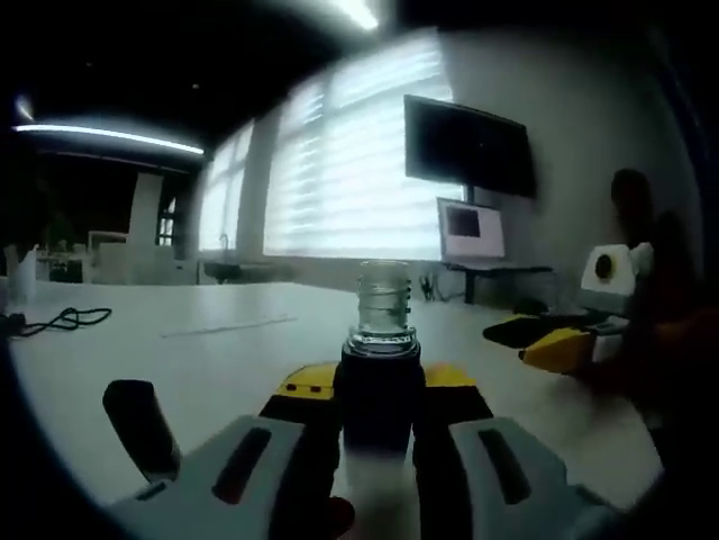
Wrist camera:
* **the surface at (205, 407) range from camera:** 14 cm
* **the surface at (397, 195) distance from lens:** 139 cm
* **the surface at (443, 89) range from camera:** 123 cm
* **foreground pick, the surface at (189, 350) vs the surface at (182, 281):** The surface at (189, 350)
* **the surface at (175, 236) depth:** 411 cm
